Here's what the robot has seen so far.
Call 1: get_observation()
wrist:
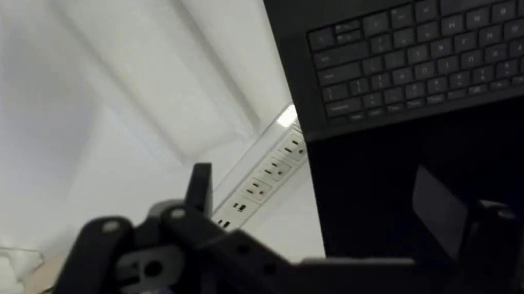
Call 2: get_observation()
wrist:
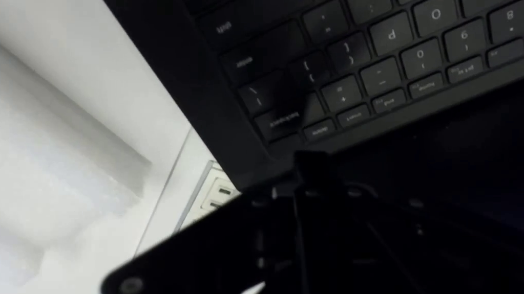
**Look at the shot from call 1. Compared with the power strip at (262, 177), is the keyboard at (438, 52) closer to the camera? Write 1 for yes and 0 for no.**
1

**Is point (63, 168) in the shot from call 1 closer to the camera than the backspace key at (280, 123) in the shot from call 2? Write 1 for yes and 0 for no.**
0

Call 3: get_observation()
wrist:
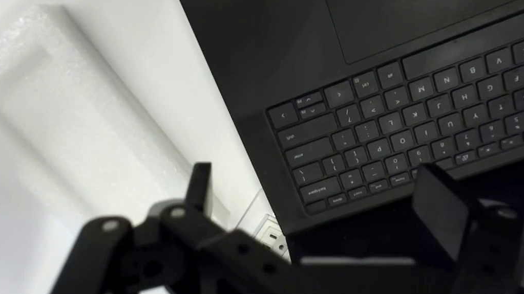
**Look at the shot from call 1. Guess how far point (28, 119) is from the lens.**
15.4 inches

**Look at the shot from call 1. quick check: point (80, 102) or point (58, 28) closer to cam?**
point (58, 28)

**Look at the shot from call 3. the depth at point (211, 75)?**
11.3 inches

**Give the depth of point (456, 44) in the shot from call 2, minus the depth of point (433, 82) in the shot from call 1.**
-7.0 inches

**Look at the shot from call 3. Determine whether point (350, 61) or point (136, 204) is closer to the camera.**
point (350, 61)

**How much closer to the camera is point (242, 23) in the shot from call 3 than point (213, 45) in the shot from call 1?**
2.8 inches

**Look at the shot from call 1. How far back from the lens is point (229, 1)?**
12.4 inches

